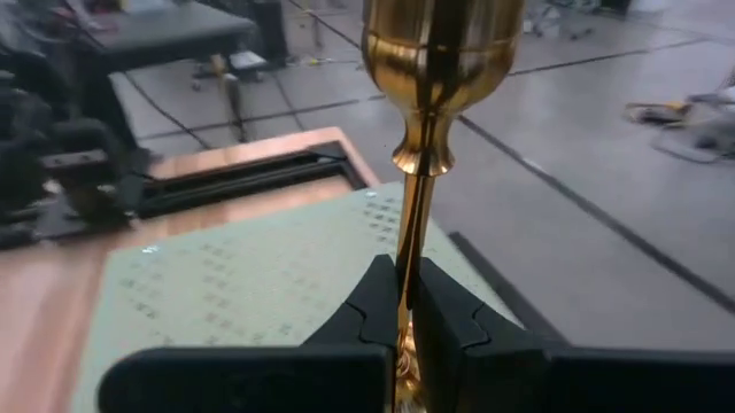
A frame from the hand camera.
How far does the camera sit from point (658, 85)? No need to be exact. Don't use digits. Two hundred ninety-four centimetres.
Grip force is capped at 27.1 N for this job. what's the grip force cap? The grip force cap is 27.1 N.
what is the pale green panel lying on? a pinkish-tan tabletop
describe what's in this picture A black gripper is around the thin stem of a gold candlestick-like object, with a pale green panel on a tan tabletop behind it and a blurry grey floor with clutter in the background.
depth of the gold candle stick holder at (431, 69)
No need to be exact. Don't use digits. Seven centimetres.
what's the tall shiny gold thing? It looks like a gold metal candlestick holder.
